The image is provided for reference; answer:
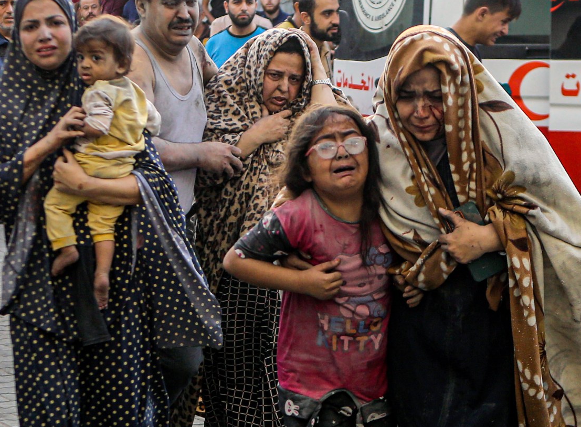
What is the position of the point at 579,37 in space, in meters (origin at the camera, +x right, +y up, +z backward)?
(1.48, 0.90, -5.25)

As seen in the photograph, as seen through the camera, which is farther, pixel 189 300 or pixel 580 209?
pixel 189 300

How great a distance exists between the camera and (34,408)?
10.5 feet

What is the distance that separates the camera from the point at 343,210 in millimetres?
2993

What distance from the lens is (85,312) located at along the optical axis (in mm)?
3200

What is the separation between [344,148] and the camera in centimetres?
290

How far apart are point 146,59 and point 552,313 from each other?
69.8 inches

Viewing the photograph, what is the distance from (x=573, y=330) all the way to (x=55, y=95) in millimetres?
1694

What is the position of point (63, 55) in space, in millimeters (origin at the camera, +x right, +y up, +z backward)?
(-693, 483, -3175)

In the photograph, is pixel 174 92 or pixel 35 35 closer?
pixel 35 35

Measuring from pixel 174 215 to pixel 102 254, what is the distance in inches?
12.4

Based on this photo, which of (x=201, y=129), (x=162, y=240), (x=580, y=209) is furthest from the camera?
(x=201, y=129)

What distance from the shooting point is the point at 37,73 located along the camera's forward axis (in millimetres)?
3196

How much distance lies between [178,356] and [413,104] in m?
1.30

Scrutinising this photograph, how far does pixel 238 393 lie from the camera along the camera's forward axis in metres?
4.01

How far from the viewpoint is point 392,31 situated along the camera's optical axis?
6307 millimetres

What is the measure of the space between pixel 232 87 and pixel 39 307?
125 cm

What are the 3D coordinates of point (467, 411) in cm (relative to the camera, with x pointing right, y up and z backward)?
(49, -54, -284)

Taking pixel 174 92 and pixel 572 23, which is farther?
pixel 572 23

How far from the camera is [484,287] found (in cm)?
283

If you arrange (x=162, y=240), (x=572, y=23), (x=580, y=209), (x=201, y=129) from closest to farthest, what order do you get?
(x=580, y=209)
(x=162, y=240)
(x=201, y=129)
(x=572, y=23)

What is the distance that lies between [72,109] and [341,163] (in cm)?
84

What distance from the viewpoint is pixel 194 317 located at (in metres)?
3.34
